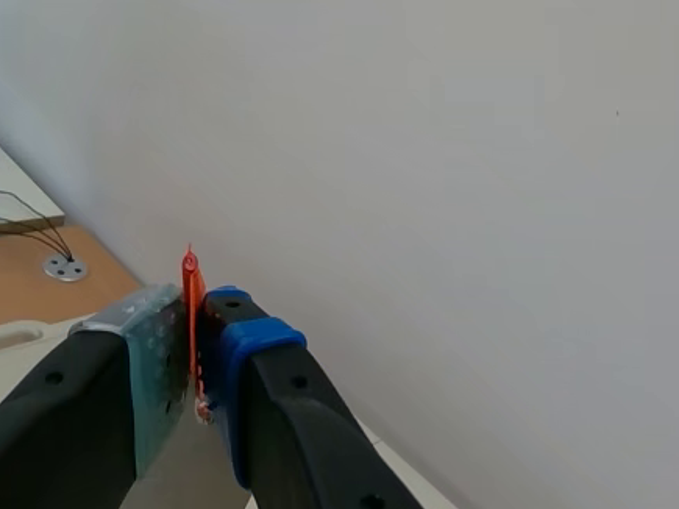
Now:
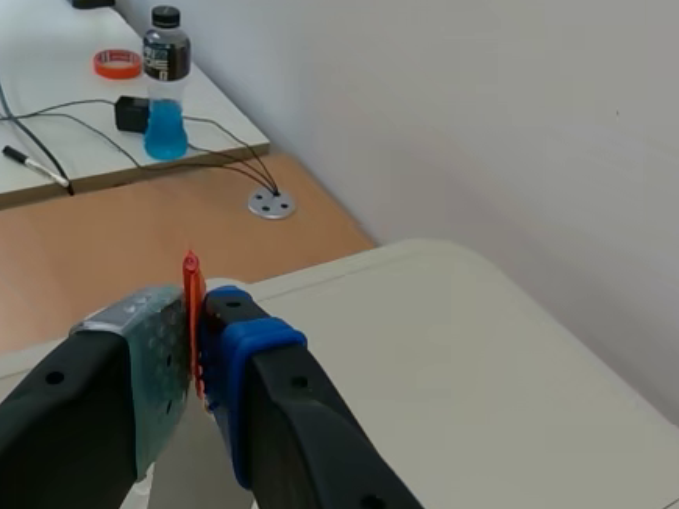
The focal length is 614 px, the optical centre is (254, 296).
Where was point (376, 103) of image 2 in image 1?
[157, 188]
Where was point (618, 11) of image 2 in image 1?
[317, 138]
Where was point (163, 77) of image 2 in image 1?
out of view
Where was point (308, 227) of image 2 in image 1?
[99, 289]
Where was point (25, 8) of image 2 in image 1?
out of view
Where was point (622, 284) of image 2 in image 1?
[332, 328]
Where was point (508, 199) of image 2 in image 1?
[256, 266]
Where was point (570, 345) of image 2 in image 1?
hidden
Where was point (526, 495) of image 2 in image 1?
hidden
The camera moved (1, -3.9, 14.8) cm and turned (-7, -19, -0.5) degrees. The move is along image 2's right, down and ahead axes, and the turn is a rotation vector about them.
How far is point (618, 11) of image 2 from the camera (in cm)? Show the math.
Match in image 1: (317, 138)
Lens distortion: too large to triangulate
Estimated depth ≈ 50.4 cm
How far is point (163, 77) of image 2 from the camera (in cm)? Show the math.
Match in image 1: out of view, so can't triangulate
Estimated depth ≈ 88.0 cm
